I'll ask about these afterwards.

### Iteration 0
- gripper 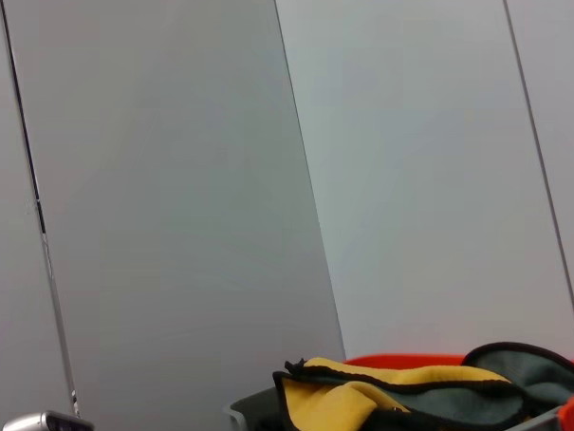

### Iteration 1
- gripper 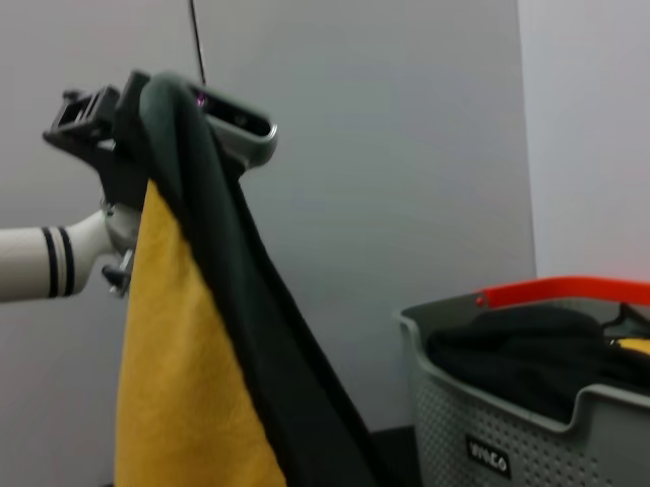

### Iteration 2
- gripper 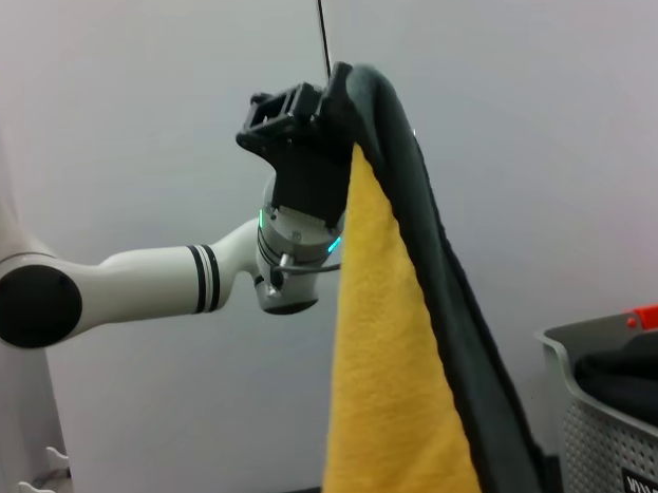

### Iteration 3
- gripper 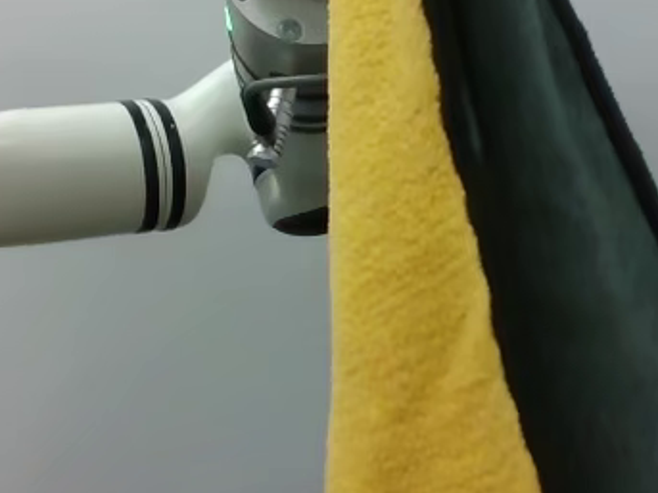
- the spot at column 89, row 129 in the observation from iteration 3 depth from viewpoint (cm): 48.8
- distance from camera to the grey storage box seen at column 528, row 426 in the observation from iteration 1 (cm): 42.2
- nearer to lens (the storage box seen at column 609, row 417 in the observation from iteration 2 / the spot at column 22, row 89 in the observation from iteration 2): storage box seen at column 609, row 417 in the observation from iteration 2
